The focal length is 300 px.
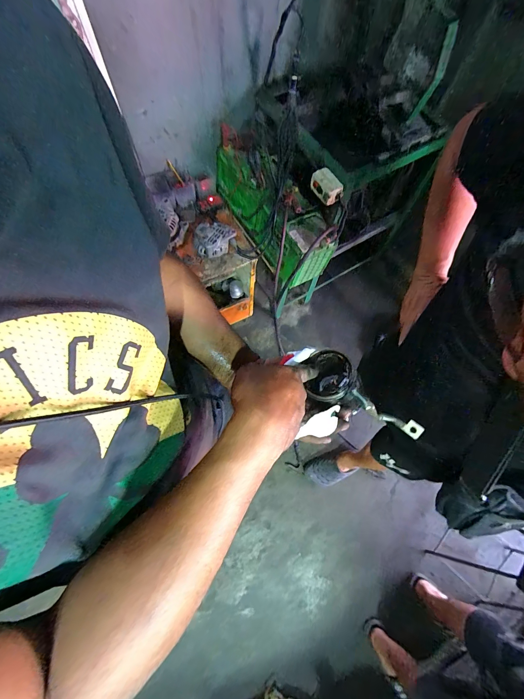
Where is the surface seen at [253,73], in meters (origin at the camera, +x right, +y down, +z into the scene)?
(-0.028, -0.954, 1.027)

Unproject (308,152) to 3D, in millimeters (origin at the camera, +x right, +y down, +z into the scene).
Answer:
(176, -750, 1134)

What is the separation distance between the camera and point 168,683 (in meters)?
1.19

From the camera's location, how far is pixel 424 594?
1183mm

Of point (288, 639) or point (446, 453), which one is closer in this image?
point (446, 453)

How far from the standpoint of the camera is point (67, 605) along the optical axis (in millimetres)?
222

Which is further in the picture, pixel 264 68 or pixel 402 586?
pixel 402 586

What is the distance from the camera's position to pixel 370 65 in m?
0.93

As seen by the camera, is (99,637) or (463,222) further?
(463,222)

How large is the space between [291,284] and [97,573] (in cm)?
106.0

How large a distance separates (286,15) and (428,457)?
1.30m

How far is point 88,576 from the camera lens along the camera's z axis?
0.770 feet

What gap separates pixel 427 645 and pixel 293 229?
1606 mm

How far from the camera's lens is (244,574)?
48.45 inches

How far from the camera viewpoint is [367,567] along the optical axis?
126.5cm

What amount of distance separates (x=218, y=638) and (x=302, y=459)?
75.0 cm

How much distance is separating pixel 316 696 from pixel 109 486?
4.890ft

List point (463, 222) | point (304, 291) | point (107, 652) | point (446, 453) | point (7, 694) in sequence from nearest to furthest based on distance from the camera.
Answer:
point (7, 694) < point (107, 652) < point (463, 222) < point (446, 453) < point (304, 291)

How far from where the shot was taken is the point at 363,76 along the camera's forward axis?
945 mm

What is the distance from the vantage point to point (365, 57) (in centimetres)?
91.2

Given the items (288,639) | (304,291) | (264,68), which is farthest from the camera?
(304,291)

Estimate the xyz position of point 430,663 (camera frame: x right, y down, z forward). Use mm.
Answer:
(589, 1100, 1040)

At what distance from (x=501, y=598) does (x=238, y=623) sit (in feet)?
3.49
